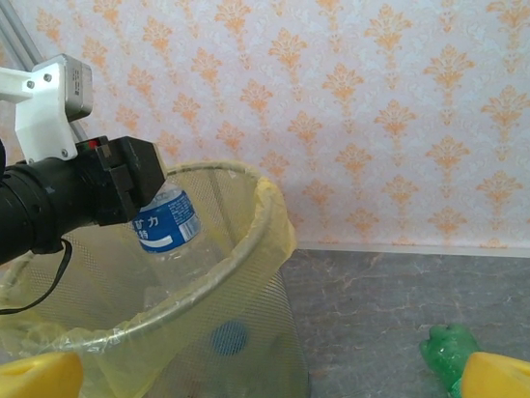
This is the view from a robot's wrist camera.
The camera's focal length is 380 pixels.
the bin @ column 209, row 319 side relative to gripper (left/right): Left
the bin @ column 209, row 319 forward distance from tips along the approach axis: 6 in
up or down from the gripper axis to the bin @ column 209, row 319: Down
